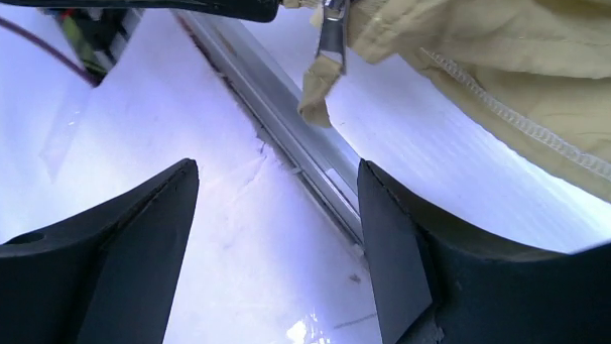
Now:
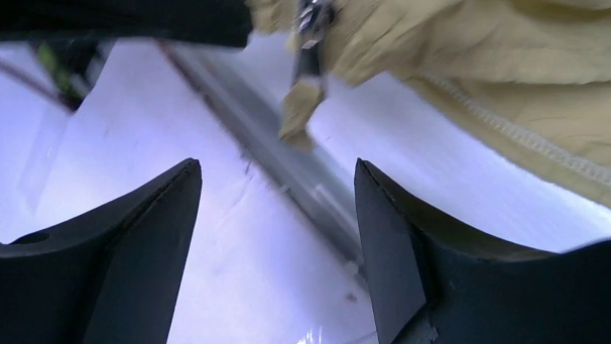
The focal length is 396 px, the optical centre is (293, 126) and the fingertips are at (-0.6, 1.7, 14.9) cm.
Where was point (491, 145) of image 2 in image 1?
[502, 138]
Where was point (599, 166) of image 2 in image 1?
[609, 164]
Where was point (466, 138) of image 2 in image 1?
[477, 129]
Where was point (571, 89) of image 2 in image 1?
[586, 84]
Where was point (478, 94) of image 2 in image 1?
[493, 85]
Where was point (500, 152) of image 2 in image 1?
[511, 146]
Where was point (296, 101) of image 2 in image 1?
[317, 74]
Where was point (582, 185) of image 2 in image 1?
[591, 182]
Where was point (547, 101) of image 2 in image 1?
[562, 96]
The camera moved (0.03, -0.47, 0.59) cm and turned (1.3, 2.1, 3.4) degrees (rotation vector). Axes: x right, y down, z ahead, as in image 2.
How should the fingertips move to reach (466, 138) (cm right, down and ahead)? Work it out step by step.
Same point in image 1: (477, 129)
Lens distortion: small
With the camera's turn undone = (477, 129) rotated by (-1.3, -2.1, -3.4) degrees = (460, 128)
Shift in y = 128 - 138 = -10 px
Pixels from centre = 128 - 126 = 2 px
Depth = (focal length · move down - pixels from centre · move ahead) / shift = (396 · (-0.47) - 2 · 0.59) / (-10) = (-186.12 - 1.18) / (-10) = -187.3 / (-10) = 18.7 cm
Right of the camera = (x - centre x) · depth / focal length = (466 - 293) · 18.7 / 396 = 8.2 cm
Down from the camera = (y - centre y) · depth / focal length = (138 - 126) · 18.7 / 396 = 0.6 cm
Offset = (right, down, depth) - fingertips = (8.2, 0.6, 18.7) - (-0.6, 1.7, 14.9) = (8.8, -1.1, 3.8) cm
Would the fingertips close on that exact spot? no
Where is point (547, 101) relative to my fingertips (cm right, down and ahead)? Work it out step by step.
Same point in image 1: (562, 96)
Lens distortion: small
With the camera's turn undone = (562, 96) rotated by (-1.3, -2.1, -3.4) degrees = (539, 91)
Shift in y = 91 - 101 = -10 px
Pixels from centre = 91 - 126 = -35 px
Depth = (focal length · move down - pixels from centre · move ahead) / shift = (396 · (-0.47) - (-35) · 0.59) / (-10) = (-186.12 - (-20.65)) / (-10) = -165.47 / (-10) = 16.5 cm
Right of the camera = (x - centre x) · depth / focal length = (547 - 293) · 16.5 / 396 = 10.6 cm
Down from the camera = (y - centre y) · depth / focal length = (101 - 126) · 16.5 / 396 = -1.0 cm
Offset = (right, down, depth) - fingertips = (10.6, -1.0, 16.5) - (-0.6, 1.7, 14.9) = (11.2, -2.7, 1.6) cm
Would the fingertips close on that exact spot? no
